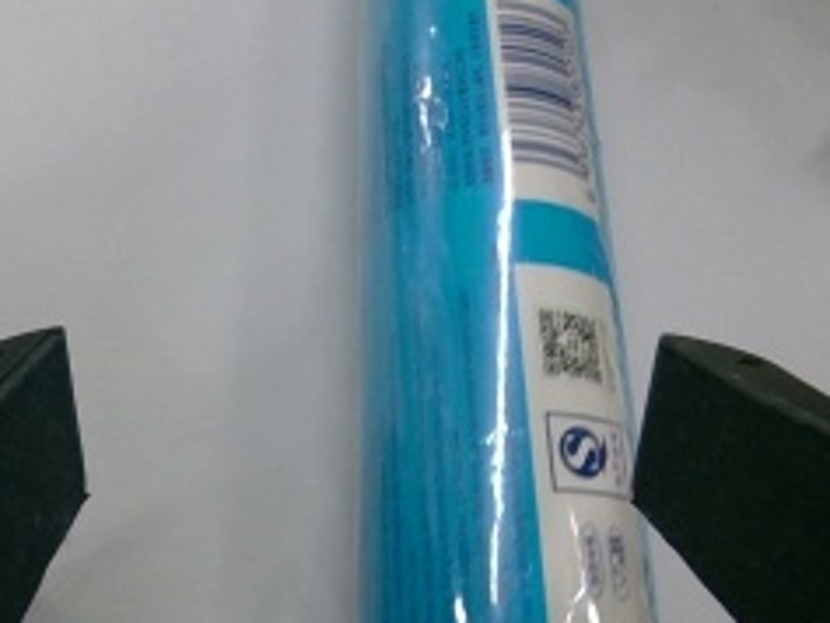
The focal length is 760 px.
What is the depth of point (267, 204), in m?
0.222
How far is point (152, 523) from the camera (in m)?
0.195
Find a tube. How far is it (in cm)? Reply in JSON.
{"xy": [478, 411], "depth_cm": 14.7}
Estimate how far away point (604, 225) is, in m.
0.170
